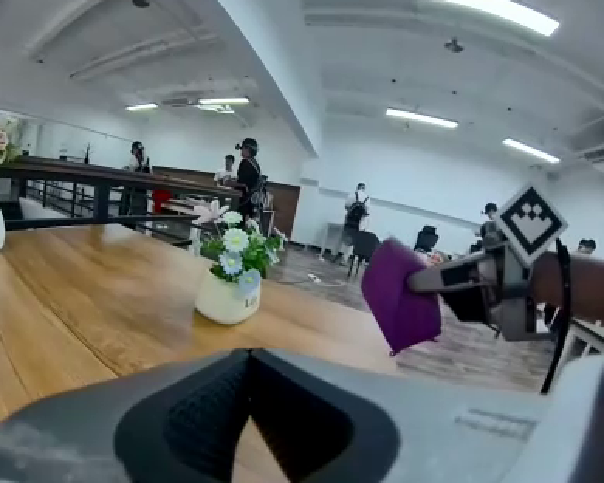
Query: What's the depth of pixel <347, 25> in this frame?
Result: roughly 7.8 feet
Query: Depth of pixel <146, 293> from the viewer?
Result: roughly 1.2 feet
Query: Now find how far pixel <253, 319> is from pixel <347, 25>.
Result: roughly 11.6 feet
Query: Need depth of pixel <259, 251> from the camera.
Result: roughly 1.2 feet
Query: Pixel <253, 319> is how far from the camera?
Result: roughly 1.4 feet
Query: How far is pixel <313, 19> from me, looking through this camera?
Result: roughly 7.7 feet
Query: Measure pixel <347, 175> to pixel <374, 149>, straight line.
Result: roughly 2.6 feet
